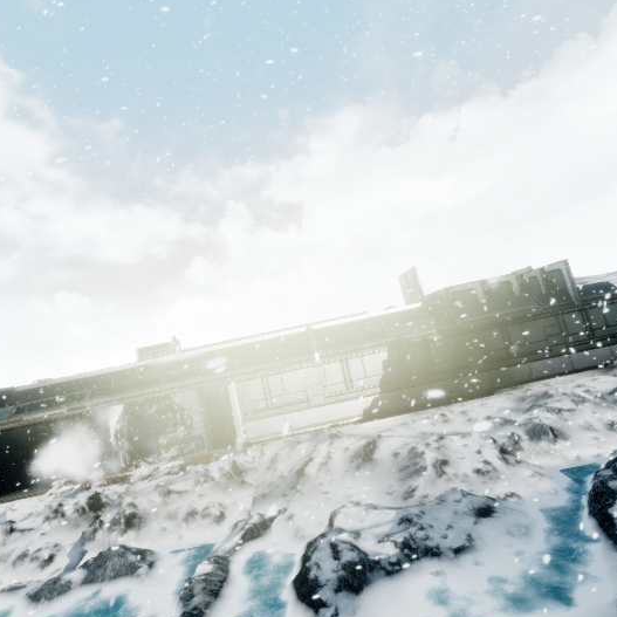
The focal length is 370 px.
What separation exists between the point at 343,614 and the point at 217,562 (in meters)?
3.49

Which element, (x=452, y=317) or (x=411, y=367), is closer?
(x=411, y=367)

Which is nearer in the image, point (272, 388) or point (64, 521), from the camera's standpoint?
point (64, 521)

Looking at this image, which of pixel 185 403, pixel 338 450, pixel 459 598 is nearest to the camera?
pixel 459 598

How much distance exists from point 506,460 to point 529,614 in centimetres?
500

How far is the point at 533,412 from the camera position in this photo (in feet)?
43.3

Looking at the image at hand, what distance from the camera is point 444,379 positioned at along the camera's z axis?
55.1 ft

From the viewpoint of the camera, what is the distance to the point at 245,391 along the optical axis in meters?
16.5

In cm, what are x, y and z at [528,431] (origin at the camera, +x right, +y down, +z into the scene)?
(675, 382, 1215)

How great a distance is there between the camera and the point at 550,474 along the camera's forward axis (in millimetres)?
10725

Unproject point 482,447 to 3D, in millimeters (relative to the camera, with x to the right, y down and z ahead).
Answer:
(5117, 4149, 11577)

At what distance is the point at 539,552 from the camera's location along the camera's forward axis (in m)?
7.86

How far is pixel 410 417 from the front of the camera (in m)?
16.0

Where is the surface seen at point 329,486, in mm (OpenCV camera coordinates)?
(593, 5436, 11650)

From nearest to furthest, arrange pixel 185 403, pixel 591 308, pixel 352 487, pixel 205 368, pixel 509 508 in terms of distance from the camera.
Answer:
pixel 509 508
pixel 352 487
pixel 185 403
pixel 591 308
pixel 205 368

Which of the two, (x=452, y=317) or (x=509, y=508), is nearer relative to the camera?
(x=509, y=508)

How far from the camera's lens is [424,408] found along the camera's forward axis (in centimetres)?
1667

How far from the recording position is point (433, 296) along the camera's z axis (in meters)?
21.1

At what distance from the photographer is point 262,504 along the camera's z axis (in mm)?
11829

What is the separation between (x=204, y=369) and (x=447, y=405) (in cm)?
1443

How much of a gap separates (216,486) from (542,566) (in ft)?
30.3

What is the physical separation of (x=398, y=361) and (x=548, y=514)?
8190mm

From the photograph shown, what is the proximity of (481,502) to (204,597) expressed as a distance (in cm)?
661
